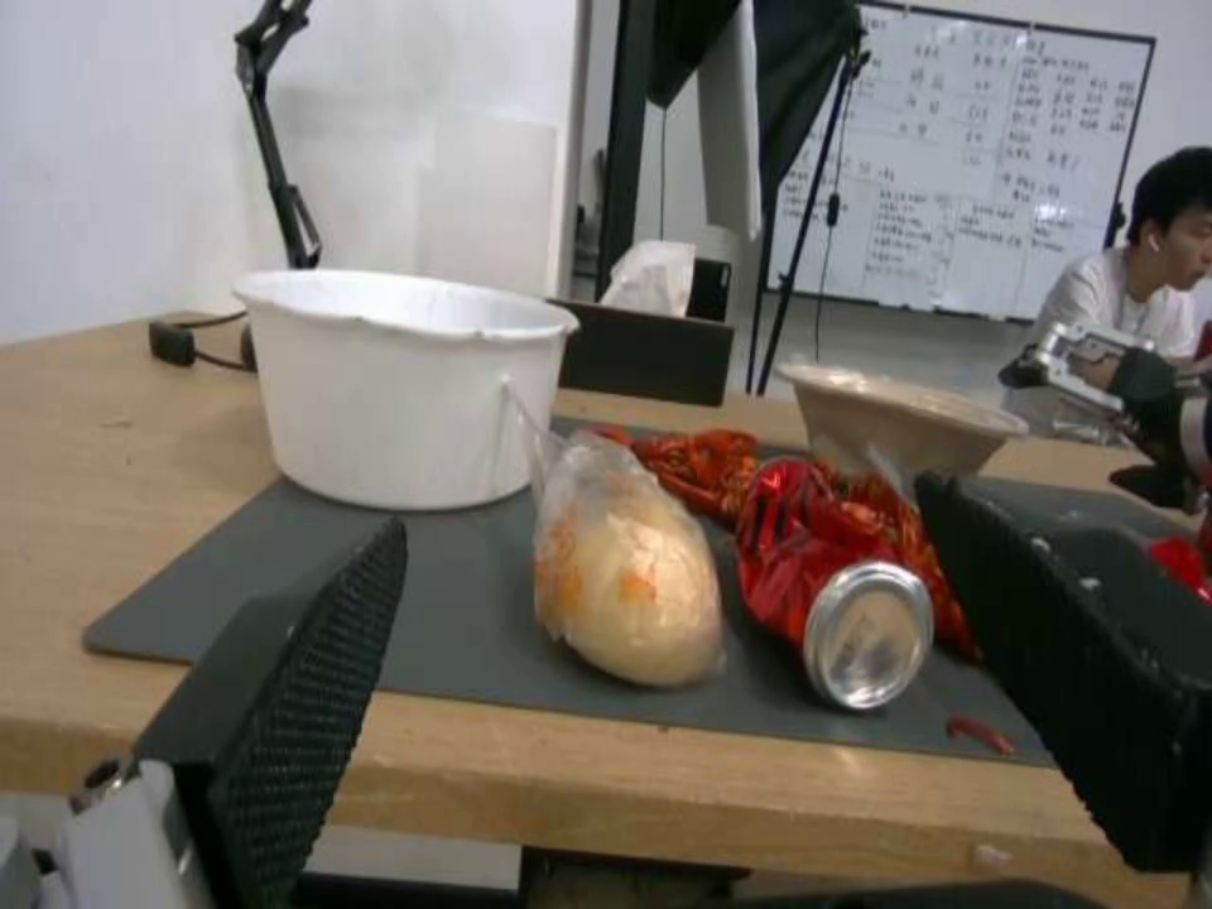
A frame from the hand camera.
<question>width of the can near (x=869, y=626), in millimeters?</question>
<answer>51 millimeters</answer>
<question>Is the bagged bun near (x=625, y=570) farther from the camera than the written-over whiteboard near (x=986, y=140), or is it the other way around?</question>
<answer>The written-over whiteboard</answer>
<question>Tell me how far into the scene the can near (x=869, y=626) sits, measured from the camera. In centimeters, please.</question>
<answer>24.2 centimeters</answer>
